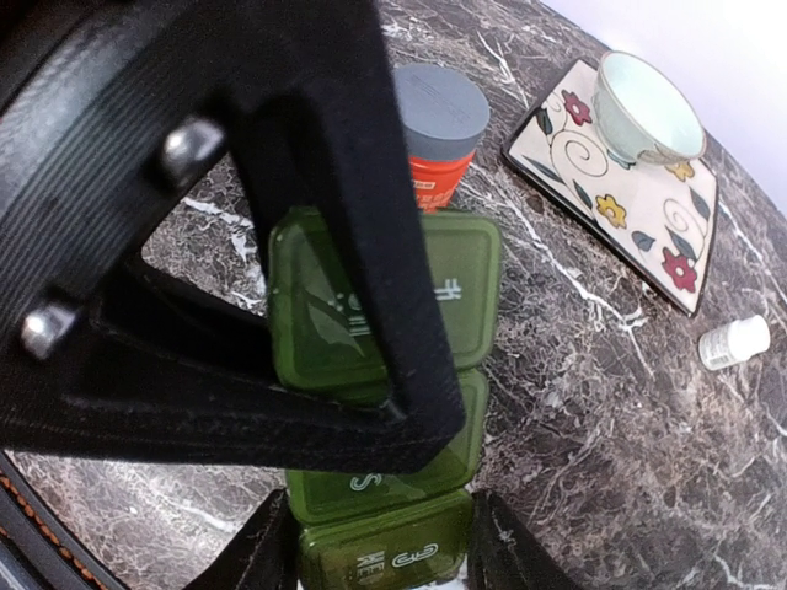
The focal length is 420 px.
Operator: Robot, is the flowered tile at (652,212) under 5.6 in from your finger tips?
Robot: nope
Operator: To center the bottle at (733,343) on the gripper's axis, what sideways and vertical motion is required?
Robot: right: 10.8 in and down: 2.1 in
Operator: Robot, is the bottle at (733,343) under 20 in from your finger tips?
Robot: yep
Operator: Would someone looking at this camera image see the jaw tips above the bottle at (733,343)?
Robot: nope
